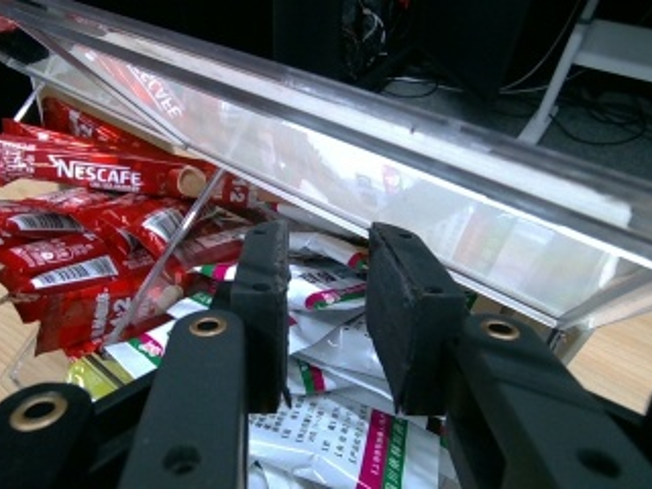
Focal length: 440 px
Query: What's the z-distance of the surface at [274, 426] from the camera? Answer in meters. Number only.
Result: 0.145
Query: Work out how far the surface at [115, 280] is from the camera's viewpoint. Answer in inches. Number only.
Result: 6.6
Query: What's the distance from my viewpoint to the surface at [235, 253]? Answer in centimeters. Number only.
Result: 20.2
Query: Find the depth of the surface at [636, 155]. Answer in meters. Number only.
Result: 1.621
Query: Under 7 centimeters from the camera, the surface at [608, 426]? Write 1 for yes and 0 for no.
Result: 1
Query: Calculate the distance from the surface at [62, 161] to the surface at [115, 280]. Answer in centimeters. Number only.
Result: 7.6
